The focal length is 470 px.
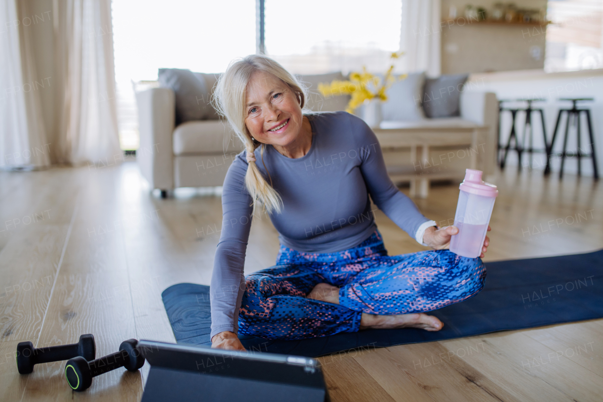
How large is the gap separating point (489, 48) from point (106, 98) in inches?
176

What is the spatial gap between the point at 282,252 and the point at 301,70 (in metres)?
4.22

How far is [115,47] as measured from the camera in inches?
182

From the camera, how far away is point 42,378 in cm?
98

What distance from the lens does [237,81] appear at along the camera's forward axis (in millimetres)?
1050

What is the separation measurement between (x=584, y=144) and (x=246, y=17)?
3524 mm

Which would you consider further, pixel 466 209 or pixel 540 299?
pixel 540 299

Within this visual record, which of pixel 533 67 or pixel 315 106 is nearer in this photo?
pixel 315 106

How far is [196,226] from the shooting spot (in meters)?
2.33

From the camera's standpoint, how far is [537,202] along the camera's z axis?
9.36 ft

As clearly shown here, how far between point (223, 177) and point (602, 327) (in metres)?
2.35

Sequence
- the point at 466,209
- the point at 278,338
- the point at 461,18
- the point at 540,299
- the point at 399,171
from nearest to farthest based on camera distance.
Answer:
the point at 466,209
the point at 278,338
the point at 540,299
the point at 399,171
the point at 461,18

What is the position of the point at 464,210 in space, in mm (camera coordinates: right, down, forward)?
(331, 20, 950)

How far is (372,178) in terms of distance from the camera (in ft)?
4.12

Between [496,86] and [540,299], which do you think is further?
[496,86]

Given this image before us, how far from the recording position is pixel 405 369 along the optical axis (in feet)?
3.34

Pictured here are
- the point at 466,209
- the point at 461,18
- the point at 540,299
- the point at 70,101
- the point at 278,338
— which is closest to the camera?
the point at 466,209

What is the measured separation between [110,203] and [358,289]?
84.1 inches

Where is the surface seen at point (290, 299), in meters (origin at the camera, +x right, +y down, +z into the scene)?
(-0.03, 0.23, 1.10)

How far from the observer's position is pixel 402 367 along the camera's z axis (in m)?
1.03

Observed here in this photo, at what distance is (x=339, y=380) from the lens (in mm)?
980

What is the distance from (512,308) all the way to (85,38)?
446cm

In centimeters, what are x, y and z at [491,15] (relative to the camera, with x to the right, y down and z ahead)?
(230, -224, 567)
